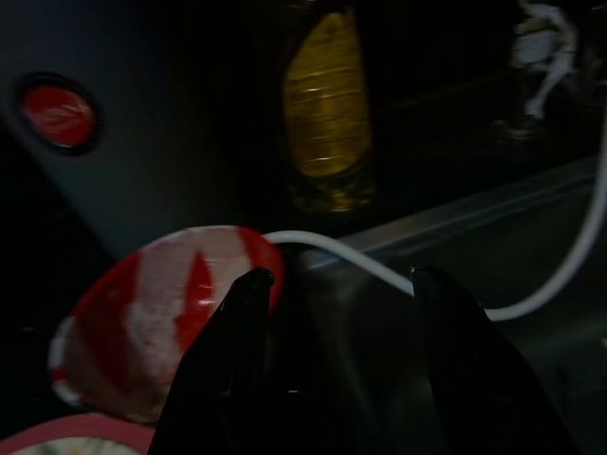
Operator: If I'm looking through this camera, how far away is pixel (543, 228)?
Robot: 15.1 inches
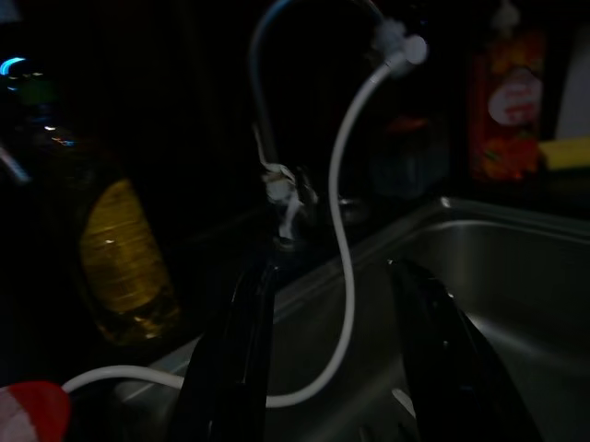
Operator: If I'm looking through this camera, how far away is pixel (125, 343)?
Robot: 15.8 inches
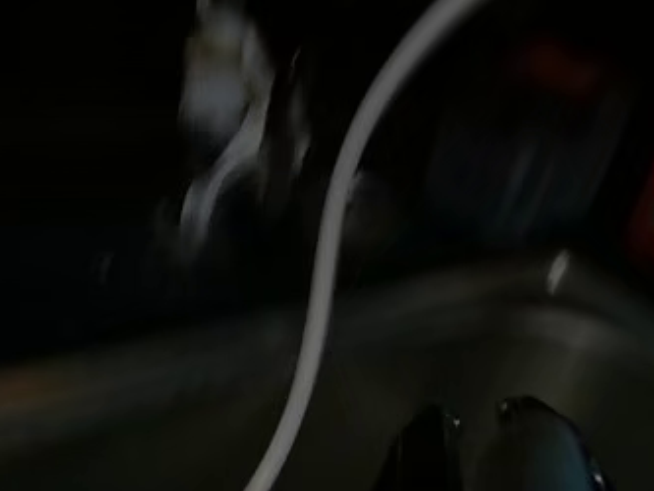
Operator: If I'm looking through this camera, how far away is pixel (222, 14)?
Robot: 15.1 inches
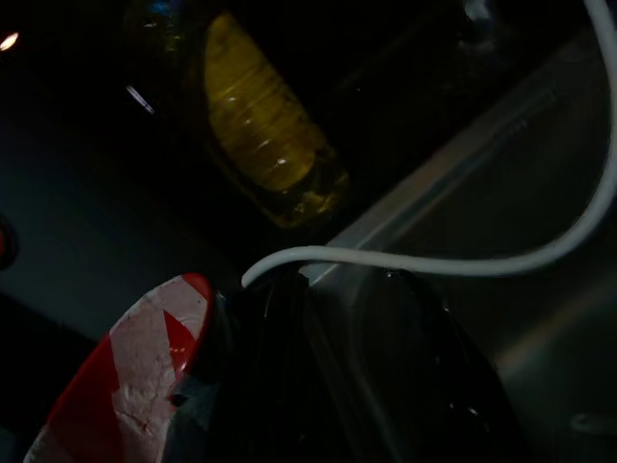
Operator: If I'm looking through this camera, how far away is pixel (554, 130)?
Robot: 12.5 inches
